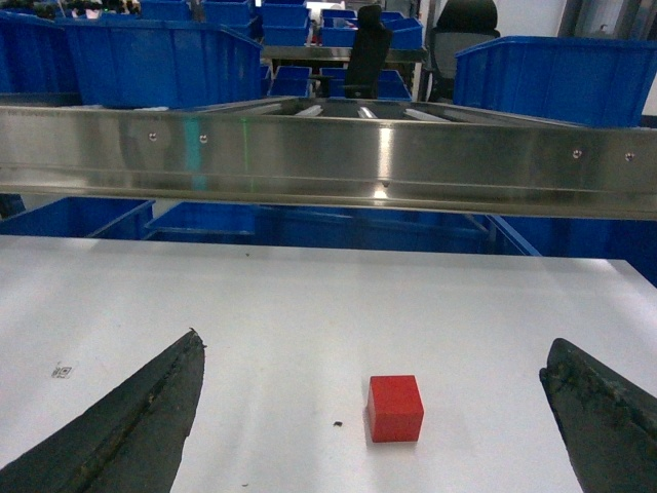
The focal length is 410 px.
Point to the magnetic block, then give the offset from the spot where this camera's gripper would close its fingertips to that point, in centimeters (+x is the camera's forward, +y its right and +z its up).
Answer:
[394,407], offset (19.5, 3.2, -8.7)

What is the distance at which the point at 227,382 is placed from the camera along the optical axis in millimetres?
355

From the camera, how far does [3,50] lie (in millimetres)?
830

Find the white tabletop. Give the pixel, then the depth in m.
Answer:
(307, 298), 0.463 m

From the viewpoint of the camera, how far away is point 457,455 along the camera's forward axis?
30.3cm

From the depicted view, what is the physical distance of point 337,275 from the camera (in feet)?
1.659

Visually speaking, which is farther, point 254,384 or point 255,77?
point 255,77

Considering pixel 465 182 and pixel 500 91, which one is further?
pixel 500 91

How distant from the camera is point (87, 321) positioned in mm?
417

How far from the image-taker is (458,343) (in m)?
0.410

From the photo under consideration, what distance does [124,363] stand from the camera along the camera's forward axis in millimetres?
371

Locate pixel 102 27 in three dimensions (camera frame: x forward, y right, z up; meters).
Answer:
(0.857, -0.495, 0.481)

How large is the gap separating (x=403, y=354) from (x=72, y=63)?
105.4cm

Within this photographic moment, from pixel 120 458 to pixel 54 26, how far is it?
114.1 cm

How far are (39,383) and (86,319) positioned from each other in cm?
8.5

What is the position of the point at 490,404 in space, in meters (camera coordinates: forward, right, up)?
(0.345, 0.128, -0.125)

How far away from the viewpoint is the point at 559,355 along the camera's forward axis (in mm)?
95

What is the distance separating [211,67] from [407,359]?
2.657 ft

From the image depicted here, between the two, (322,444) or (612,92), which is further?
(612,92)
